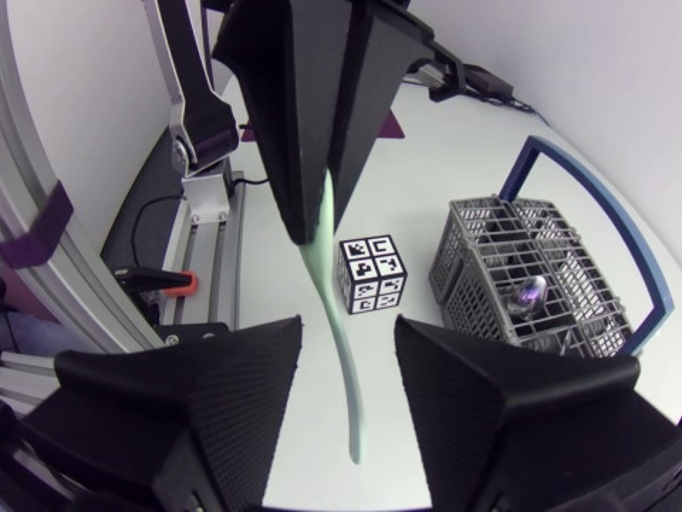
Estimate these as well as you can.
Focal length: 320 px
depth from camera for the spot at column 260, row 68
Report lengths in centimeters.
10.2 cm
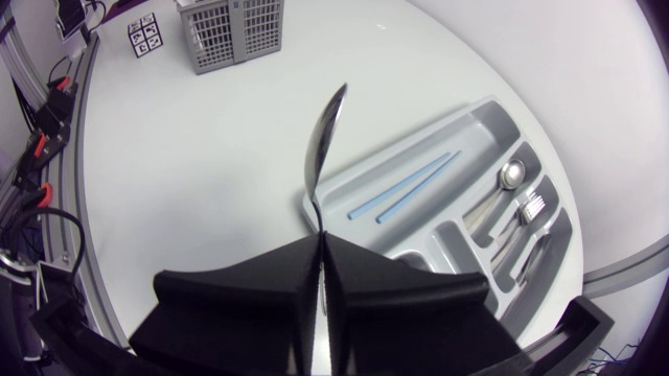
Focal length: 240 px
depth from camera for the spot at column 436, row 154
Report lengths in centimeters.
29.6 cm
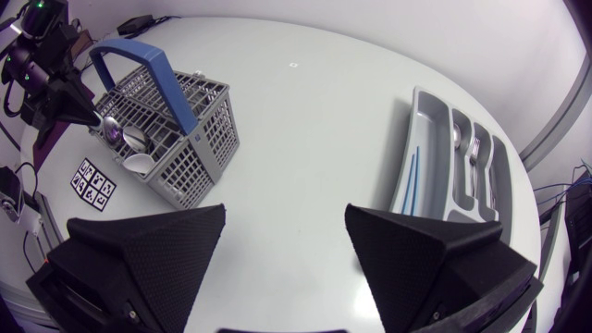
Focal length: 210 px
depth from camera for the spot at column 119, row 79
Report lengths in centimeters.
47.6 cm
